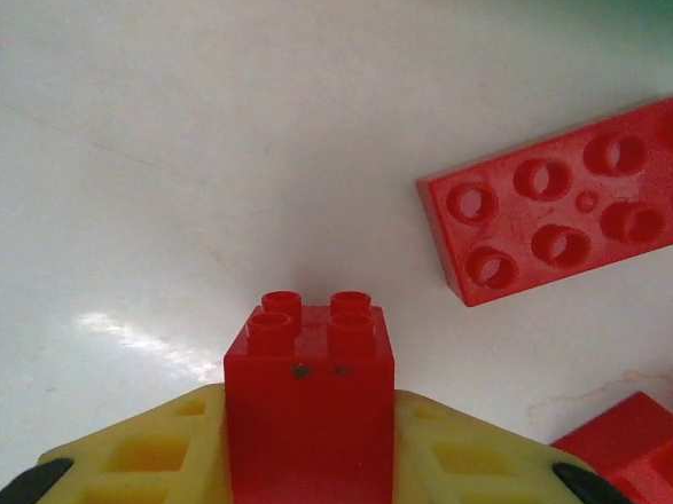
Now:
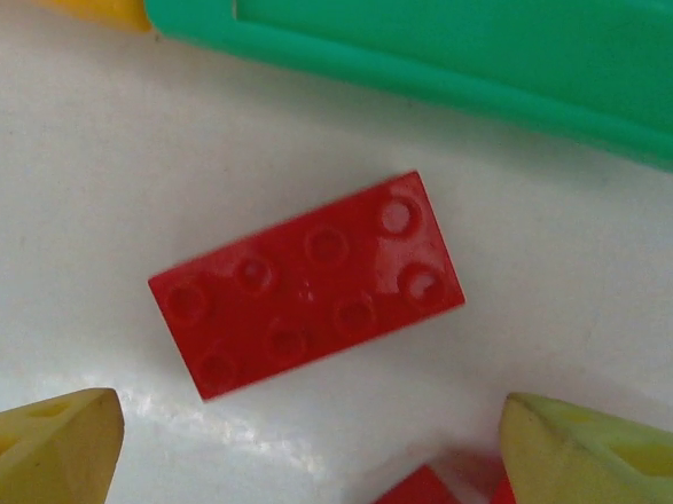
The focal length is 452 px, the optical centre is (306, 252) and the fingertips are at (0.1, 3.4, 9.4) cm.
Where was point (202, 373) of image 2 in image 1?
[471, 276]
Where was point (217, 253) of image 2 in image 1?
[506, 155]
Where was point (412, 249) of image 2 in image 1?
out of view
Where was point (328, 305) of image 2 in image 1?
[620, 212]
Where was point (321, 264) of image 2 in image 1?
[620, 169]
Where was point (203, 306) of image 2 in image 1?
[482, 207]
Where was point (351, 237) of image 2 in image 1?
[652, 145]
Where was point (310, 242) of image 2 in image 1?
[612, 146]
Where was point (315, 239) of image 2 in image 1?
[617, 144]
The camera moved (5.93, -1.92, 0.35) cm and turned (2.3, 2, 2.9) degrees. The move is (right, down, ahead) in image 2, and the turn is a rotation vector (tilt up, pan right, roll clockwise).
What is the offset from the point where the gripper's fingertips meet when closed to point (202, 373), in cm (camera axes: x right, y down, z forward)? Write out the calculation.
In image 1: (471, 276)
Lens distortion: small
Corrected for the turn = (471, 276) rotated by (-2.3, -2, -2.9) degrees = (455, 286)
Parallax in x = 455 - 202 = 253 px
Pixels from centre = 455 - 306 = 149 px
Depth = (focal length * move right - pixels from centre * move ahead) / parallax = (452 * 5.93 - 149 * 0.35) / 253 = (2680.36 - 52.15) / 253 = 2628.21 / 253 = 10.4 cm
Right of the camera = (x - centre x) * depth / focal length = (202 - 306) * 10.4 / 452 = -2.4 cm
Down from the camera = (y - centre y) * depth / focal length = (373 - 252) * 10.4 / 452 = 2.8 cm
Offset = (right, down, depth) - fingertips = (-2.4, 2.8, 10.4) - (0.1, 3.4, 9.4) = (-2.5, -0.6, 1.0) cm
If I closed now, would that point be between the fingertips? maybe
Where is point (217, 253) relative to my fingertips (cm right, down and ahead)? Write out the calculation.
In image 1: (506, 155)
Lens distortion: small
Corrected for the turn = (506, 155) rotated by (-2.3, -2, -2.9) degrees = (481, 166)
Parallax in x = 481 - 217 = 264 px
Pixels from centre = 481 - 306 = 175 px
Depth = (focal length * move right - pixels from centre * move ahead) / parallax = (452 * 5.93 - 175 * 0.35) / 264 = (2680.36 - 61.25) / 264 = 2619.11 / 264 = 9.9 cm
Right of the camera = (x - centre x) * depth / focal length = (217 - 306) * 9.9 / 452 = -1.9 cm
Down from the camera = (y - centre y) * depth / focal length = (253 - 252) * 9.9 / 452 = 0.0 cm
Offset = (right, down, depth) - fingertips = (-1.9, 0.0, 9.9) - (0.1, 3.4, 9.4) = (-2.0, -3.4, 0.5) cm
If I closed now, would that point be between the fingertips? no
